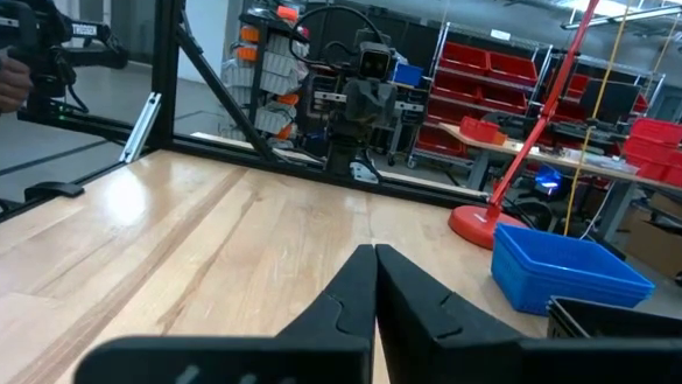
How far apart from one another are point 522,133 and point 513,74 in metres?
1.44

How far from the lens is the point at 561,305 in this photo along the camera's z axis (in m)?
0.36

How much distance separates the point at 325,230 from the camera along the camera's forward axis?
1.811ft

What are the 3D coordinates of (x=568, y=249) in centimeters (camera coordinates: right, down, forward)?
(31.7, 8.0, 52.5)

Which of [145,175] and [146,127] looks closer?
[145,175]

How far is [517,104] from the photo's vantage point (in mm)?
3851

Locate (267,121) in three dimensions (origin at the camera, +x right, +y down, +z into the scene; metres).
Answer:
(-0.549, -0.521, 2.810)

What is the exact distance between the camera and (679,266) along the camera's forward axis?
2.96 meters

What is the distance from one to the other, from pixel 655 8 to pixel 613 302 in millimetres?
5216

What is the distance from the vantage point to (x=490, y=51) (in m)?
4.11

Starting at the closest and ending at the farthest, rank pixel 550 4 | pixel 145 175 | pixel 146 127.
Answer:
pixel 145 175 < pixel 146 127 < pixel 550 4

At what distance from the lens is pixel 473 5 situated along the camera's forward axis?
171.82 inches

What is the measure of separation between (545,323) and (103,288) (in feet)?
1.55

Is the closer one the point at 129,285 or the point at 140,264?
the point at 129,285

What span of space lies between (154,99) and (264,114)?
2143 millimetres

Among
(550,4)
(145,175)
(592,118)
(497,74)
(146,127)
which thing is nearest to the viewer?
(145,175)

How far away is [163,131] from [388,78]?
1.459 feet

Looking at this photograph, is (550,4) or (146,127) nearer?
(146,127)

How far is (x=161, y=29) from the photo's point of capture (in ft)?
2.18

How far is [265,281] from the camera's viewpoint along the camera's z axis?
403mm

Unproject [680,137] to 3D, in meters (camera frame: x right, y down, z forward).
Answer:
(2.009, -0.325, 2.236)

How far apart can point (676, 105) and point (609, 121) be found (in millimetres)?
1698

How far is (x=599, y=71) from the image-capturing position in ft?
13.79
